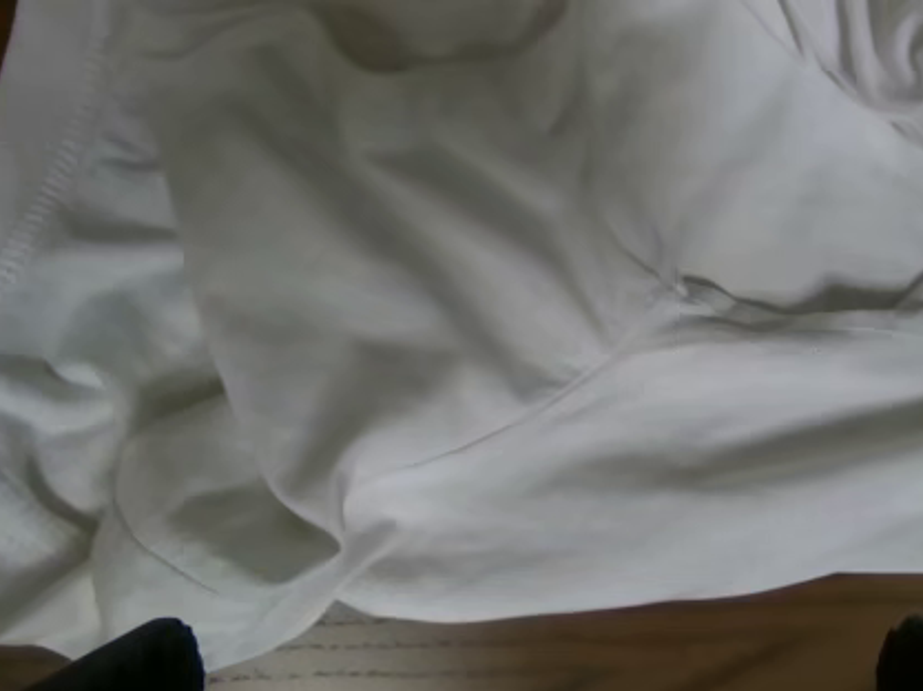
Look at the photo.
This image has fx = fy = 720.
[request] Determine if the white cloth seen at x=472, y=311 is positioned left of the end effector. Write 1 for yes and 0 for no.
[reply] 1
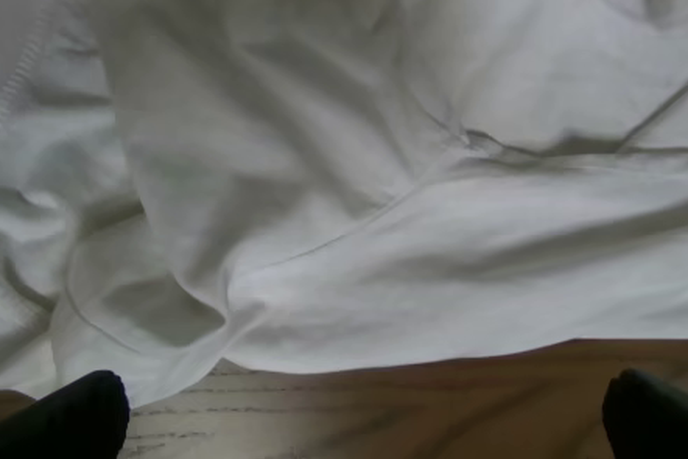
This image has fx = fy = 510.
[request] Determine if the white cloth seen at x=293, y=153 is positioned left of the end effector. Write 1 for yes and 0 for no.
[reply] 1
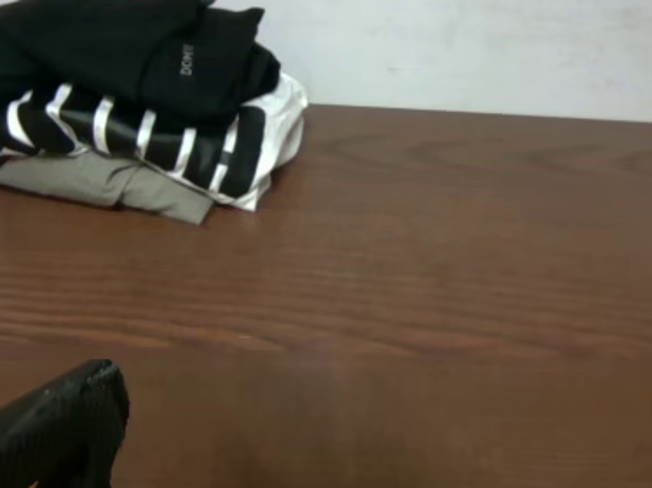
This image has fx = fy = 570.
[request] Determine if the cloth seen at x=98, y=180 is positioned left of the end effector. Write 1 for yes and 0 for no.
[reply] 1
